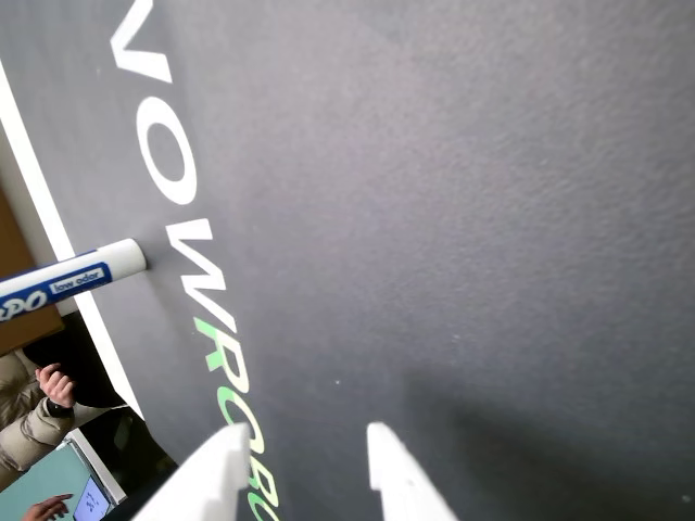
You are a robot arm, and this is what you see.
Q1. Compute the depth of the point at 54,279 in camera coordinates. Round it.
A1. The camera is 17 centimetres from the point at 54,279.

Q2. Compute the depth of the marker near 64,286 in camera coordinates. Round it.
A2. The camera is 17 centimetres from the marker near 64,286.

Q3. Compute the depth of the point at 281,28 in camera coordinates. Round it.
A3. The camera is 8 centimetres from the point at 281,28.

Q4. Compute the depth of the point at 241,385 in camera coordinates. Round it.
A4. The camera is 18 centimetres from the point at 241,385.

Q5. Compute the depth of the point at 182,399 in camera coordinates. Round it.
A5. The camera is 25 centimetres from the point at 182,399.

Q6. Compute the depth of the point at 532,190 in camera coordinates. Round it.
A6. The camera is 6 centimetres from the point at 532,190.

